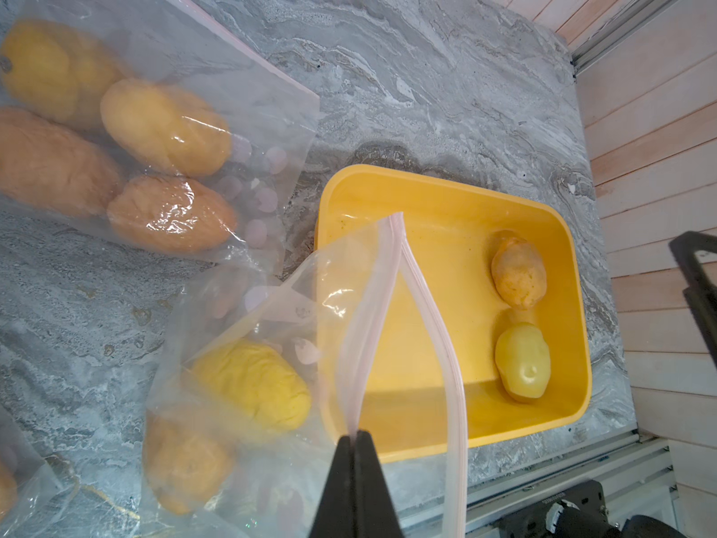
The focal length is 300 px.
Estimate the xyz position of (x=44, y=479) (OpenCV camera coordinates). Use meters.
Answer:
(-0.224, 0.140, 0.207)

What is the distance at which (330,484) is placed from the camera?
7.1 cm

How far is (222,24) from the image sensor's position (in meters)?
0.326

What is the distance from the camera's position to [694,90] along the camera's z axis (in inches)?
20.07

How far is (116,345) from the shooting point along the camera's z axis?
0.240 metres

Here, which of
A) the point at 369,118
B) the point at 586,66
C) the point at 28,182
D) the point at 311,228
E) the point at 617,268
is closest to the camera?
the point at 28,182

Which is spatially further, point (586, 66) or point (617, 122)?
point (586, 66)

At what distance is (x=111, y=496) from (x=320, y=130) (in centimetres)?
36.6

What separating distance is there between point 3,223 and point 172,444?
0.204 metres

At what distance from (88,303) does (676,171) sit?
834mm

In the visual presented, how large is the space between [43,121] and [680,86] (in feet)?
2.786

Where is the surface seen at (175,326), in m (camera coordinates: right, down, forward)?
(-0.158, 0.047, 0.257)

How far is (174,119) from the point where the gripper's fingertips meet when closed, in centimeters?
23.3

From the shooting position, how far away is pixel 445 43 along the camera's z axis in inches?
18.35

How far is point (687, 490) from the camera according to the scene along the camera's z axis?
506 millimetres

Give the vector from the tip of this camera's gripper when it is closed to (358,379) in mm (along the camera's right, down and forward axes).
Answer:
(1, -18, 4)

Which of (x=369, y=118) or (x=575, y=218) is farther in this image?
(x=575, y=218)

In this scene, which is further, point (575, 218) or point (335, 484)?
point (575, 218)

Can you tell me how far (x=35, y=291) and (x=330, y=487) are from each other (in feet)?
0.945

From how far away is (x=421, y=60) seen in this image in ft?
1.438

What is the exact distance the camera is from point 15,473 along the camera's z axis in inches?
7.73

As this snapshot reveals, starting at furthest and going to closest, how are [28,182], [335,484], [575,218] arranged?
[575,218]
[28,182]
[335,484]

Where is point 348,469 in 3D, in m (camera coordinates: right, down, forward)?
(-0.003, 0.048, 0.076)

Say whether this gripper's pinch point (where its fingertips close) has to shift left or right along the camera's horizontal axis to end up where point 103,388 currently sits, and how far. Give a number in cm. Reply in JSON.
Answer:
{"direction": "left", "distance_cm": 20.0}

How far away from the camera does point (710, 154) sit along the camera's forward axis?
494 millimetres

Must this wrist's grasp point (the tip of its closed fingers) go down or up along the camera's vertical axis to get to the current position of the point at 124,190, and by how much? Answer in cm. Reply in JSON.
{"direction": "up", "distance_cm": 10.6}

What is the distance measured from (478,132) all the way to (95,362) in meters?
0.524
